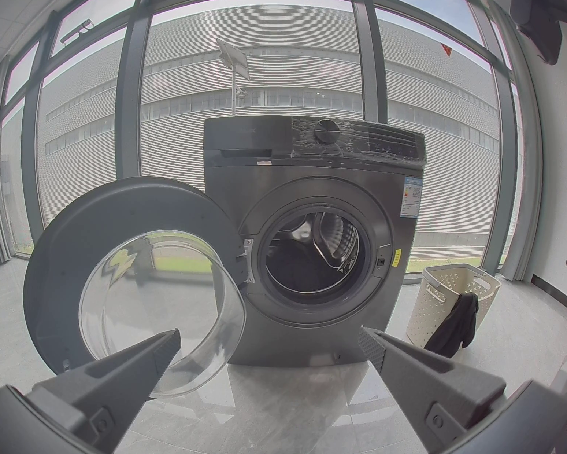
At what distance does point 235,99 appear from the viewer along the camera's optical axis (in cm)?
95.2

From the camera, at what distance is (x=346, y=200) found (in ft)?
1.562

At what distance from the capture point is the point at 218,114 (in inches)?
38.19

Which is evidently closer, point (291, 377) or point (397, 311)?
point (291, 377)

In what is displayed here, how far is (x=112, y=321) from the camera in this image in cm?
20.2

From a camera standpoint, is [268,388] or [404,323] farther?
[404,323]

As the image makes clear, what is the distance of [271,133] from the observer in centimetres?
41.7

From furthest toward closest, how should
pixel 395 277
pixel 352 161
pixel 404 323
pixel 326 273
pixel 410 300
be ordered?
pixel 410 300
pixel 404 323
pixel 326 273
pixel 395 277
pixel 352 161

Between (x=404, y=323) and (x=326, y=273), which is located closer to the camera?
(x=326, y=273)

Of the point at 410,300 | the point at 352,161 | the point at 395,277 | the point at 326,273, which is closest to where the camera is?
the point at 352,161

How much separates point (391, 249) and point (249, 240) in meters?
0.403

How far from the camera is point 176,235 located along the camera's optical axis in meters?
0.293

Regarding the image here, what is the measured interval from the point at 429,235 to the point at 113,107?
7.663 ft

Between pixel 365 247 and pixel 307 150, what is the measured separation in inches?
11.83

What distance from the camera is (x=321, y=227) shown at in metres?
0.781

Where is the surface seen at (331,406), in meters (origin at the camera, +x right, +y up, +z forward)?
(0.177, -0.594, 0.473)

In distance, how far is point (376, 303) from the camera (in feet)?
1.826

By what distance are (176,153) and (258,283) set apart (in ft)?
3.164

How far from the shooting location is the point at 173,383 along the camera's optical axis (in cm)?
24.5

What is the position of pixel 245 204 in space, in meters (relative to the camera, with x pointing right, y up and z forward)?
(-0.092, 0.055, 0.461)

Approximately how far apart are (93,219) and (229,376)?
0.694 metres

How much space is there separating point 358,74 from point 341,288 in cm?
120.4

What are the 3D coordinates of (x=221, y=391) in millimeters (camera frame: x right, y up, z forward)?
(-206, -575, 502)
